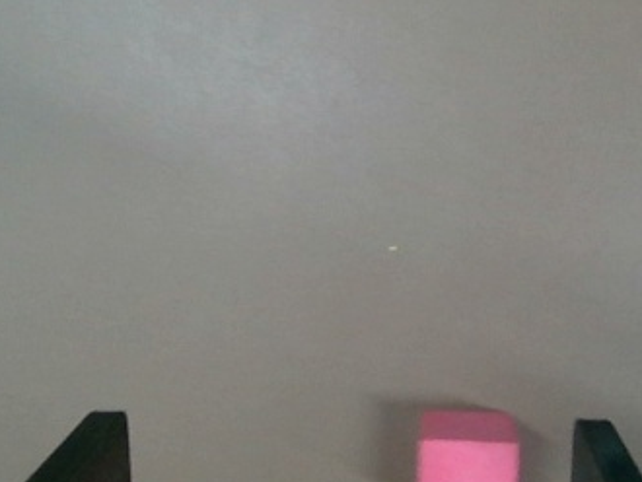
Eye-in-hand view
Q1. How far from the camera would you say the surface at (427, 41) is? Use millimetres.
A1. 505 mm.

Q2. Report the depth value at the surface at (489, 413). Use millimetres.
A2. 516 mm.

Q3. Where along the depth axis is the surface at (392, 286), counting from the camera? Use millimetres.
A3. 523 mm.

Q4. the depth at the surface at (176, 208)? Use millimetres.
A4. 545 mm.

Q5. What's the depth to the surface at (257, 39)? Use millimetres.
A5. 525 mm.

Q6. Using depth, how far is the surface at (257, 39) from the surface at (216, 59)? Use millimetres.
A6. 32 mm.

